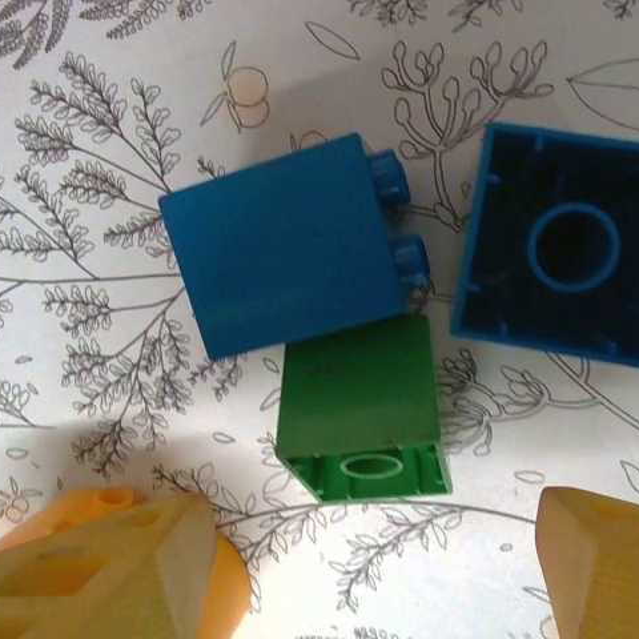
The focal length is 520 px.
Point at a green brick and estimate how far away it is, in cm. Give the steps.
Pixel: (364, 418)
Endpoints: (278, 422), (438, 402)
Size in pixels = sqrt((438 - 278)^2 + (422 - 402)^2) = 161 px
Actual size ≈ 3.1 cm
Distance from the camera = focal length * actual size / size in pixels = 520 * 3.1 / 161 = 10.0 cm
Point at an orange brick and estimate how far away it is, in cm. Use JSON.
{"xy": [234, 593], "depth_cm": 13.2}
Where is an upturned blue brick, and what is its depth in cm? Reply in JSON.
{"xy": [579, 248], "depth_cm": 8.2}
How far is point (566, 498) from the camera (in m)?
0.084
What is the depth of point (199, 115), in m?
0.121
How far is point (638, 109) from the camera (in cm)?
10.8
